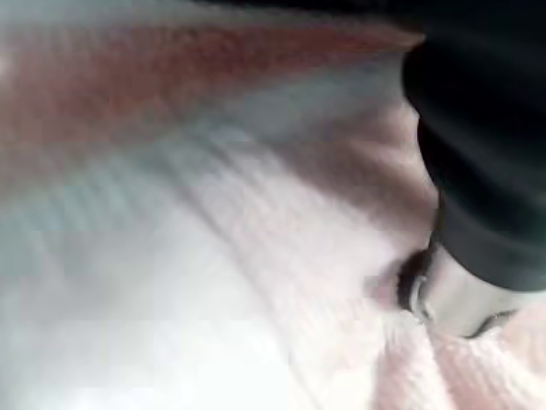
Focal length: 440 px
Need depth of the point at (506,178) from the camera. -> Close to 6.7 centimeters.
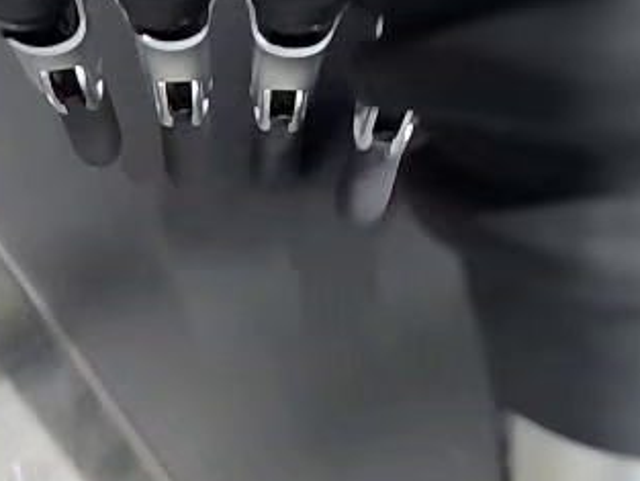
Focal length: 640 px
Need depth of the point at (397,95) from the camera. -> Close to 7.4 centimeters.
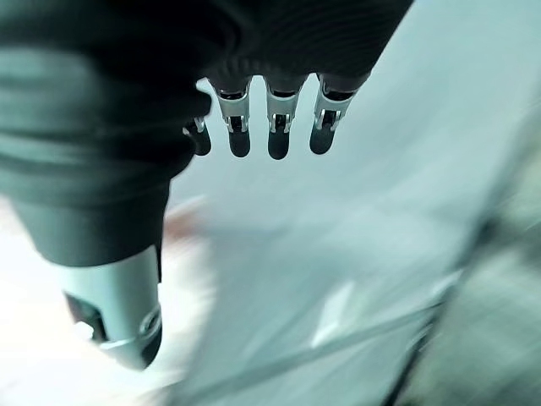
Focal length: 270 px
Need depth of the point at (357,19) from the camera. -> Close to 6.9 centimeters.
